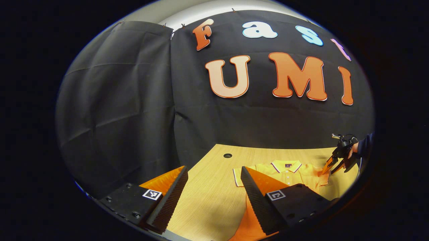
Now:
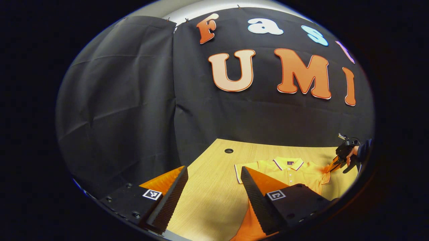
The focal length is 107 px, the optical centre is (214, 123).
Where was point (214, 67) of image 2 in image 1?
[211, 74]
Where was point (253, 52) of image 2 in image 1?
[248, 57]
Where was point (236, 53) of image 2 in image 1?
[231, 60]
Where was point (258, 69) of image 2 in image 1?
[253, 75]
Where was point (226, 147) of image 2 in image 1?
[225, 152]
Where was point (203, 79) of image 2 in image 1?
[201, 86]
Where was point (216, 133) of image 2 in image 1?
[215, 139]
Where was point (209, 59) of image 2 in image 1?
[206, 66]
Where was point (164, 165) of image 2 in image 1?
[165, 170]
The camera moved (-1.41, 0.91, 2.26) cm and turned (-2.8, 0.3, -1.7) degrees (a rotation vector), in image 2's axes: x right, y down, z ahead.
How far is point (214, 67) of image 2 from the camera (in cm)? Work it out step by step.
Same point in image 1: (211, 74)
Lens distortion: too large to triangulate
Estimated depth: about 65.2 cm
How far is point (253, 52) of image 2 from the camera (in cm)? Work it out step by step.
Same point in image 1: (248, 57)
Lens distortion: too large to triangulate
Estimated depth: about 49.6 cm
